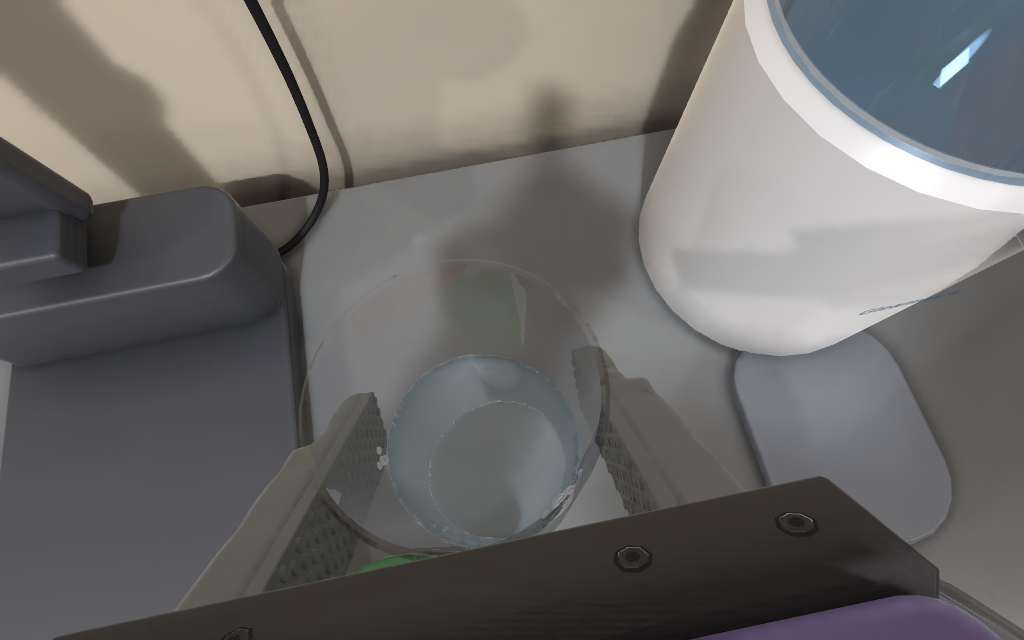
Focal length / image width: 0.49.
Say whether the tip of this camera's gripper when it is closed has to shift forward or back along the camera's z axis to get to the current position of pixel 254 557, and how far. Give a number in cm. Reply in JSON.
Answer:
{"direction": "back", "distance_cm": 8.6}

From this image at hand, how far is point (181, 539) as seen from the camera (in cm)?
28.5

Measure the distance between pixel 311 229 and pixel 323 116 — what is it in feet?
0.26

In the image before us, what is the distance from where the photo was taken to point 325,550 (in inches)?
4.53

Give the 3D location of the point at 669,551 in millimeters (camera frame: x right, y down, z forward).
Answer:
(19, 29, 64)

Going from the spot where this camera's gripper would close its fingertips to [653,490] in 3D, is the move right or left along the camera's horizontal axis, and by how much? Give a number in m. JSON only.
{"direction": "right", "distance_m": 0.037}

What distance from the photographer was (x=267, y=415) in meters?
0.31

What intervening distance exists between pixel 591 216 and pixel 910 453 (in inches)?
9.91

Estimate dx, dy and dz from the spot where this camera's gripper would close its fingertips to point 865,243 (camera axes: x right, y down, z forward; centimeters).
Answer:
(15.4, -6.0, 2.4)

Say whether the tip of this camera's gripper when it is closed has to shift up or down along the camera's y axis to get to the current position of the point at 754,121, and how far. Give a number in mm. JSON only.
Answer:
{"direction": "up", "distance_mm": 109}

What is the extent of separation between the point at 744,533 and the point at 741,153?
0.20 meters

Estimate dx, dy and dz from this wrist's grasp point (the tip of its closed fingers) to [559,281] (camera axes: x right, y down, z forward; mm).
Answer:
(45, -56, 179)

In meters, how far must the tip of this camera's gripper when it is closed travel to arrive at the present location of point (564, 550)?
0.12

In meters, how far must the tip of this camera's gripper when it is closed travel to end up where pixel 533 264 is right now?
0.20

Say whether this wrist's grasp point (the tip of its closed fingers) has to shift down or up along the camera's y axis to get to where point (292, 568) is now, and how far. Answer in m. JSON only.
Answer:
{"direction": "down", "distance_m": 0.019}

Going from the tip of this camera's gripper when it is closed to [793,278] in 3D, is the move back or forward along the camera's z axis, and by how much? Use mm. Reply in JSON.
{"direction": "forward", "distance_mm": 64}

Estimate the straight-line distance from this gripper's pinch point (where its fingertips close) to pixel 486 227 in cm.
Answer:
21.6

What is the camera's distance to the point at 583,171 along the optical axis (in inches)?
15.51

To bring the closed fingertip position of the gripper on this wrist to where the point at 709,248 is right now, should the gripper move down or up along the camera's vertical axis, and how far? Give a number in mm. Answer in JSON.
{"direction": "up", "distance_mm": 67}

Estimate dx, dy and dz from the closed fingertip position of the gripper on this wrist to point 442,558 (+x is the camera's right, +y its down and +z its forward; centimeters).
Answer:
(0.2, 0.4, -11.2)
